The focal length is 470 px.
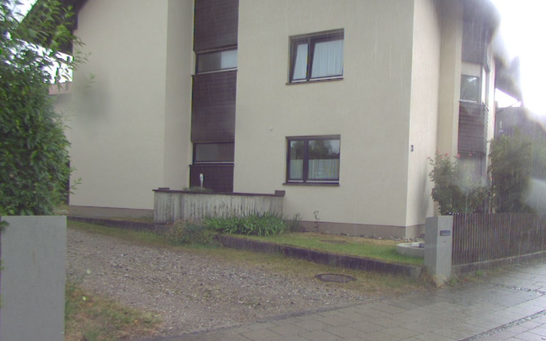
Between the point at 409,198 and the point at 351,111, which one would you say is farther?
the point at 351,111

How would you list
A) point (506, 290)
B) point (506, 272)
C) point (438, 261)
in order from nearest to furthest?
point (506, 290)
point (438, 261)
point (506, 272)

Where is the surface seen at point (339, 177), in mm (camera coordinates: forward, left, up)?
(13395, -1902, -208)

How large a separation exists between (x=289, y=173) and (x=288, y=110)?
5.95ft

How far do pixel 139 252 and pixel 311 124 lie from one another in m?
6.46

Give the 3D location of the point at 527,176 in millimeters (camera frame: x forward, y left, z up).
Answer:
(15297, -8377, -179)

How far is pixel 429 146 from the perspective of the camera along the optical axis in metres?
14.7

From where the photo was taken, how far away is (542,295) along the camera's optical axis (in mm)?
7103

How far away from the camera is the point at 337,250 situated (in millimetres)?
8995

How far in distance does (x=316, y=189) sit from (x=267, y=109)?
291cm

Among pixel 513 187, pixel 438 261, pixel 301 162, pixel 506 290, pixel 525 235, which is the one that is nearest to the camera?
pixel 506 290

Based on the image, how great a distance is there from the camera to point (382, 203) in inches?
504

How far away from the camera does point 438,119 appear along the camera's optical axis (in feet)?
51.7

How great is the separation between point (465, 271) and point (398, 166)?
185 inches

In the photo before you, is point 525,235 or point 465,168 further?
point 465,168

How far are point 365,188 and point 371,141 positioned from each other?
1.25 metres

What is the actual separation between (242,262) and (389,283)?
293 centimetres

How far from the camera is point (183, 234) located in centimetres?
1137

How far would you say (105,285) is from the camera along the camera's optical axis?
650cm

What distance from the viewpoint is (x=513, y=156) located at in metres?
16.2

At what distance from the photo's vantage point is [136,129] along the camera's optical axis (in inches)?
621

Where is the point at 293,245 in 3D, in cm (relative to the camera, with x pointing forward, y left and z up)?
(961, -42, -148)

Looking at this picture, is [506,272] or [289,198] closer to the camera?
[506,272]
